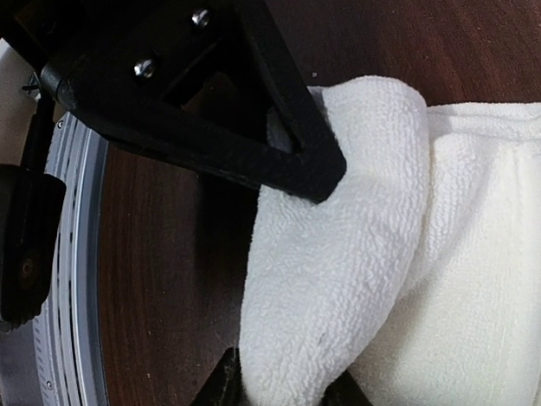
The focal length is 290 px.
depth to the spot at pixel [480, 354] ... 2.8 in.
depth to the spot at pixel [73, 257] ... 7.9 in.
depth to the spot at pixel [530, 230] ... 2.7 in.
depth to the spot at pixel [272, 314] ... 2.9 in.
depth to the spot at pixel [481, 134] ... 3.2 in.
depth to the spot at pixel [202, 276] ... 5.3 in.
